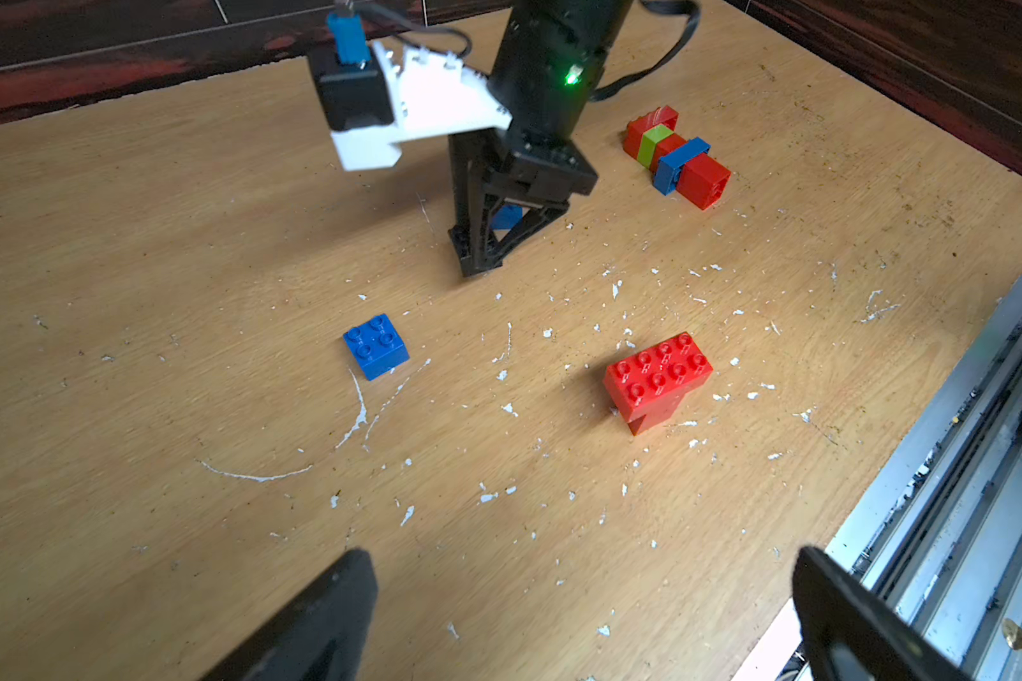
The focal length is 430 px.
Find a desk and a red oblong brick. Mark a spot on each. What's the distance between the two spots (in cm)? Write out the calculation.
Desk: pixel (145, 270), depth ≈ 33.2 cm
Red oblong brick: pixel (660, 366), depth ≈ 27.0 cm
Gap across the image ≈ 39.3 cm
Depth gap = 33.2 − 27.0 = 6.2 cm
Distance = √(gap across the image² + depth gap²) = √(39.3² + 6.2²) = 39.8 cm
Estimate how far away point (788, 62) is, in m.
0.649
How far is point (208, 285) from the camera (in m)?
0.331
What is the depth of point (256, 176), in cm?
39.7
